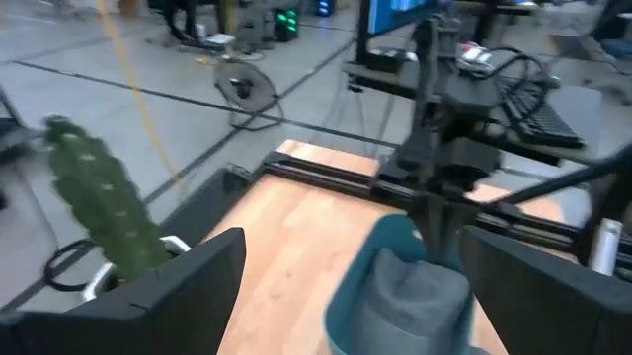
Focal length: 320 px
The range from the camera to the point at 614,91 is 365 centimetres.
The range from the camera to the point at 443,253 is 36 centimetres.
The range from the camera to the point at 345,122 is 303 centimetres.
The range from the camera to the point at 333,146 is 267 centimetres.
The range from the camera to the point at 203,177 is 228 centimetres.
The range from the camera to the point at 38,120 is 286 centimetres.
